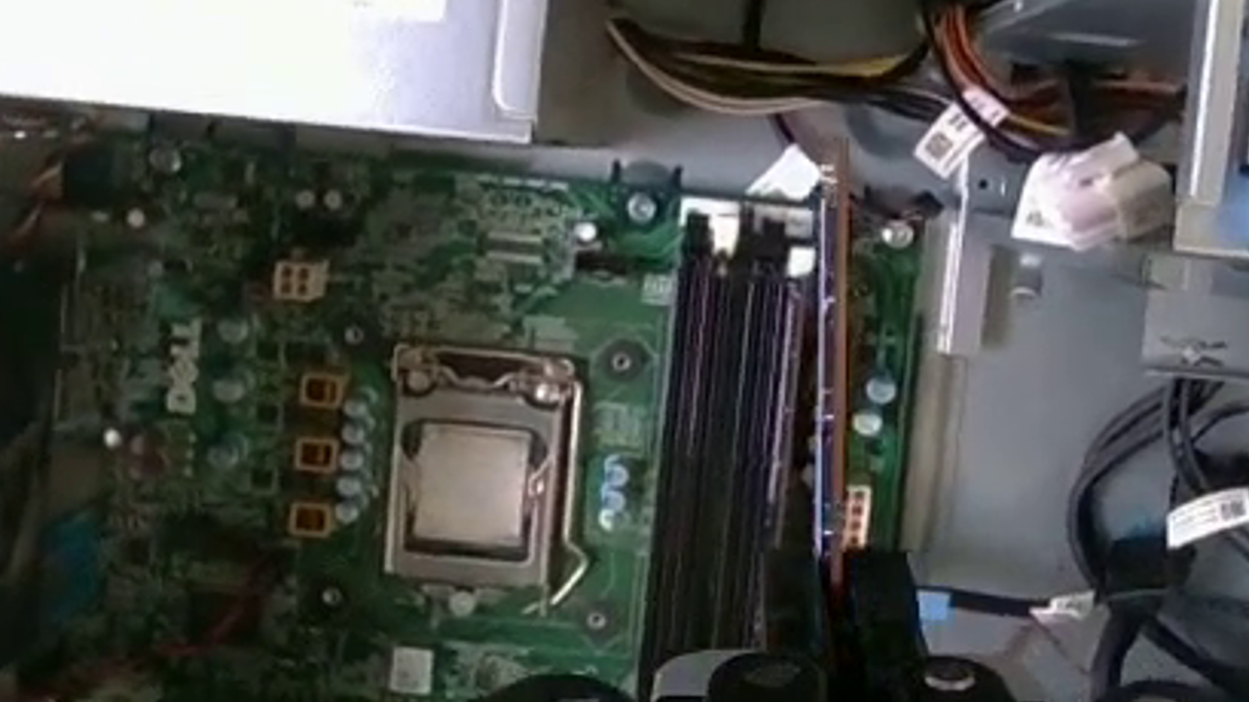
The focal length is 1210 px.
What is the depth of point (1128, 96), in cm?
33.6
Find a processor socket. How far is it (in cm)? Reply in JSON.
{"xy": [487, 416], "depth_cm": 33.6}
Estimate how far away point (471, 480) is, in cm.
33.6
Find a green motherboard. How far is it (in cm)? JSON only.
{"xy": [364, 379], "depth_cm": 33.7}
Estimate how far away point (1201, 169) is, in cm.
19.2
